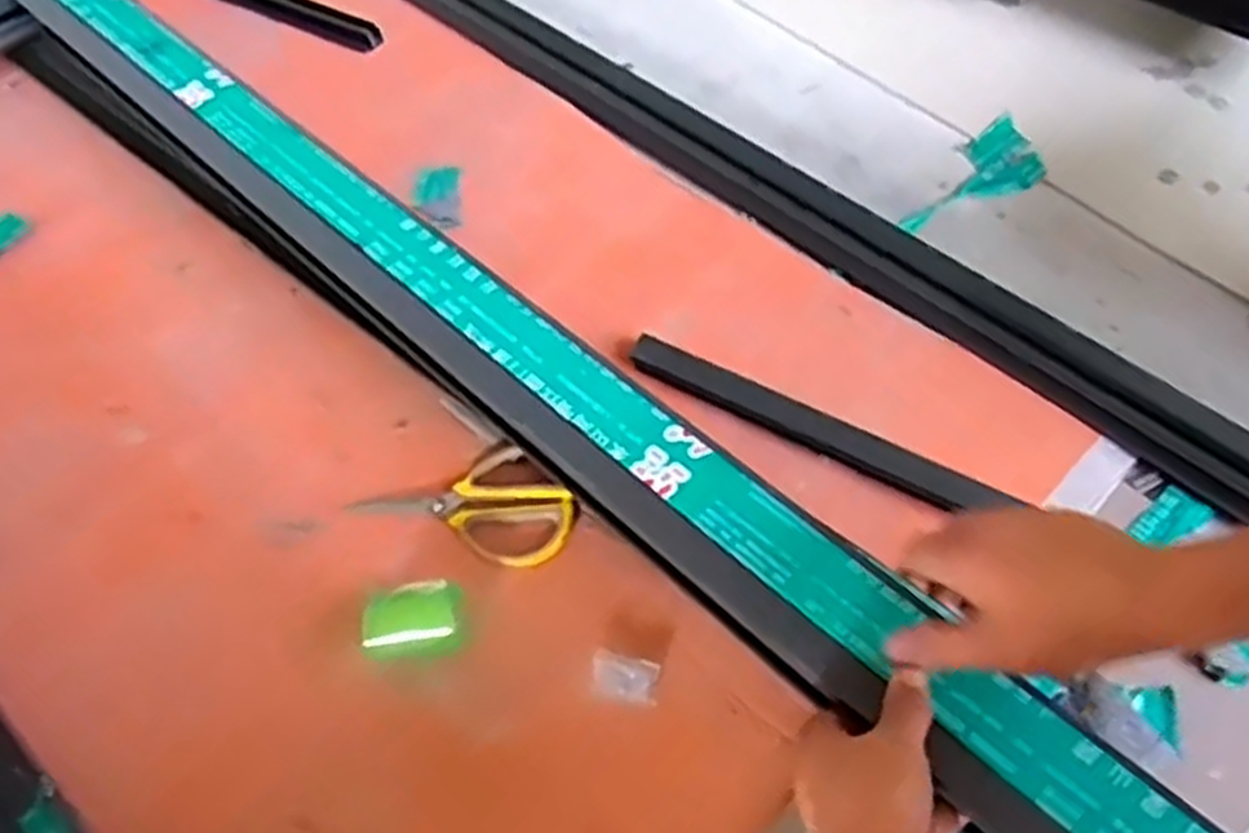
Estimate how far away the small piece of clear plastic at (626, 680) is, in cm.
64.5
